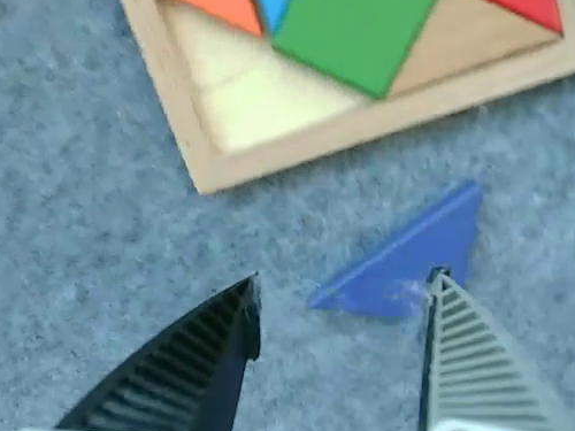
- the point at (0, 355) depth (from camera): 19.8 cm
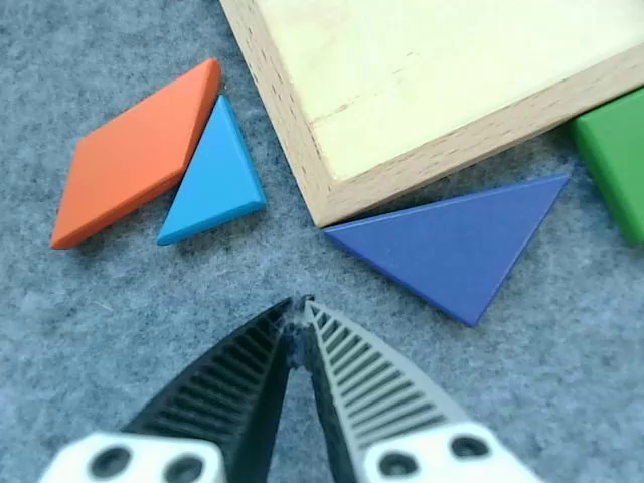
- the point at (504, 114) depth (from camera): 11.9 cm
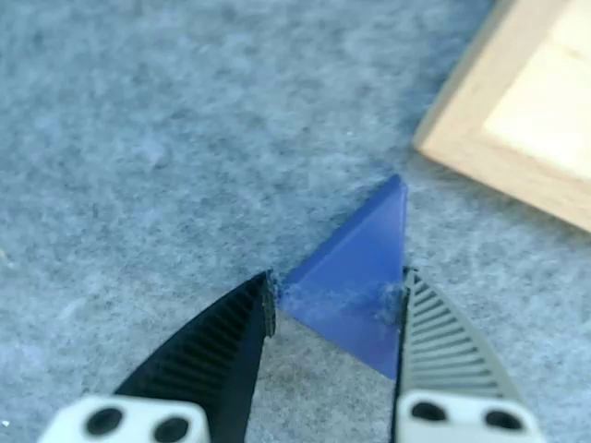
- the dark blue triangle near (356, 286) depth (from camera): 11.2 cm
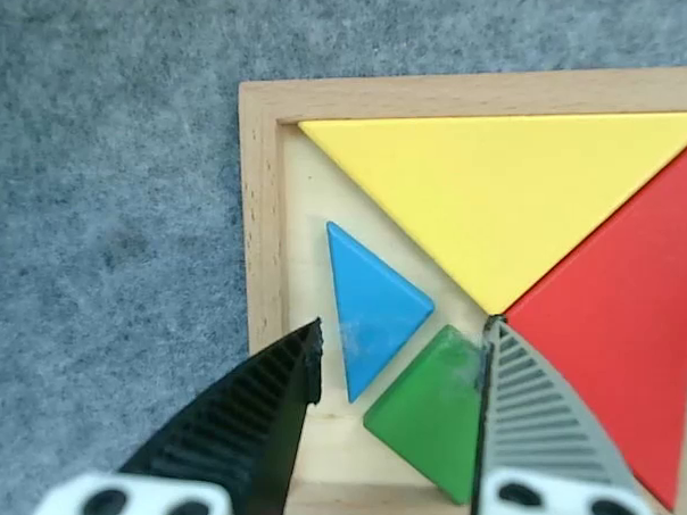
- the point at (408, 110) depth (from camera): 12.4 cm
